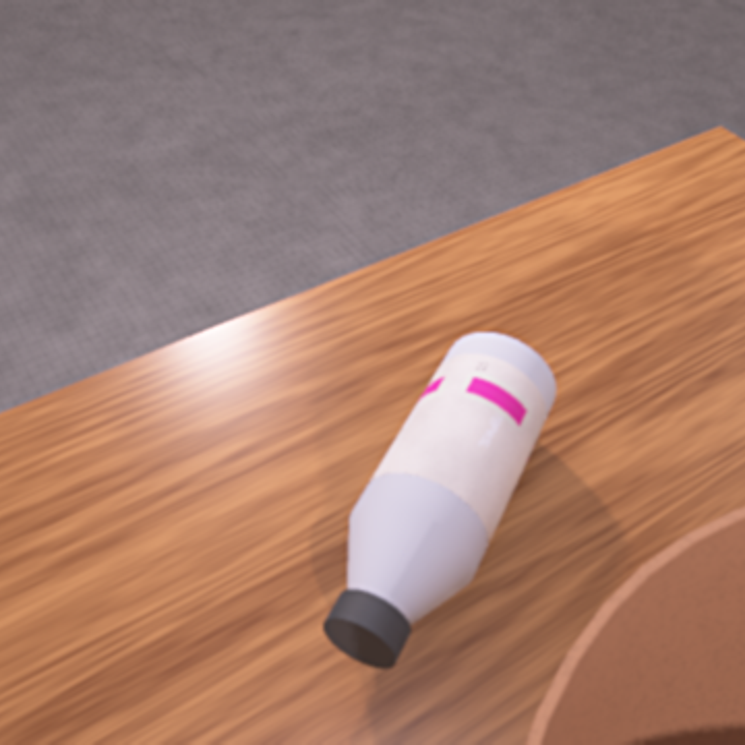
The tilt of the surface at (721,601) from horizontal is 87°.
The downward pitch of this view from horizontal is 47°.
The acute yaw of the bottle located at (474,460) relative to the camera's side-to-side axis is 64°.
